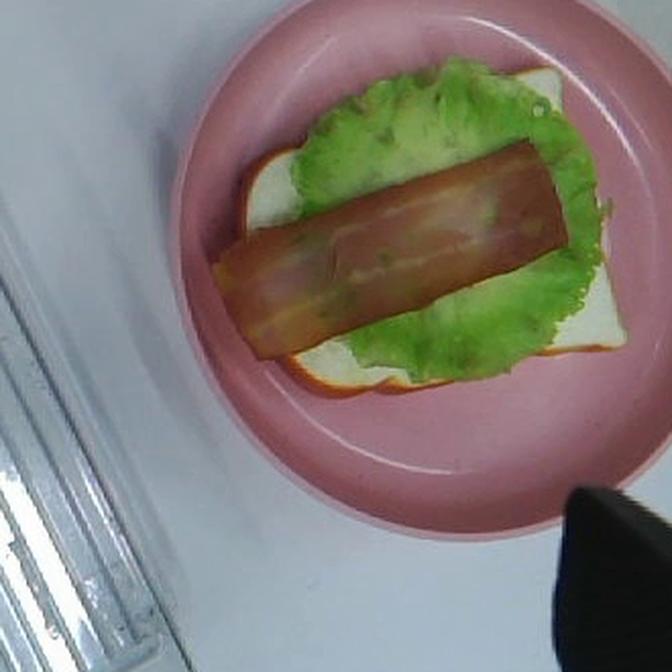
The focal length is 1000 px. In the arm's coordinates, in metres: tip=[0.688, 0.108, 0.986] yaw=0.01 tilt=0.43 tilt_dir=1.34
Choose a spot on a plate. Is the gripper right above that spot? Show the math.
Plate: pixel (471, 457)
Going straight down, the gripper lands at: (148, 422)
Offset right in the picture ≈ 0.122 m
Offset up in the picture ≈ -0.011 m
Picture right, in the arm's axes = (cos(yaw), sin(yaw)) = (cos(0.01), sin(0.01)) = (1.000, 0.010)
Picture up, in the arm's axes = (-sin(yaw), cos(yaw)) = (-0.010, 1.000)
Move = offset right * picture right + offset up * picture up = 0.122 * (1.000, 0.010) + (-0.011) * (-0.010, 1.000) = (0.122, -0.010) m
New position = tip + move = (0.688, 0.108) + (0.122, -0.010) = (0.810, 0.098) m
Length of the move = sqrt(0.122^2 + (-0.010)^2) = 0.122 m
Lined up (within 0.02 m)? 0.122 >= 0.02, so no
